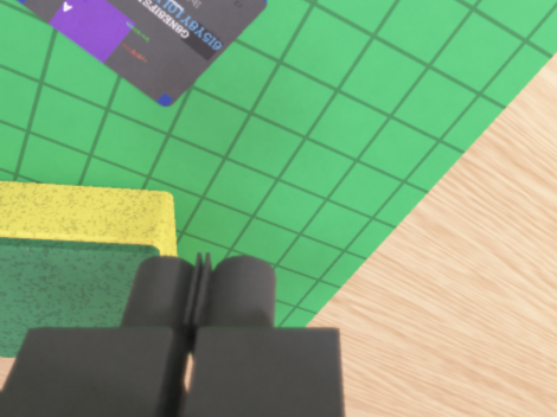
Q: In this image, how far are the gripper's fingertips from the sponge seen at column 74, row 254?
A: 9.8 cm
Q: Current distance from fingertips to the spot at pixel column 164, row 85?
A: 9.8 cm
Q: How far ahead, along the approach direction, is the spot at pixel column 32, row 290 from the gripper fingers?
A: 5.6 cm
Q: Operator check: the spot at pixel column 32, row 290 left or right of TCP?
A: left
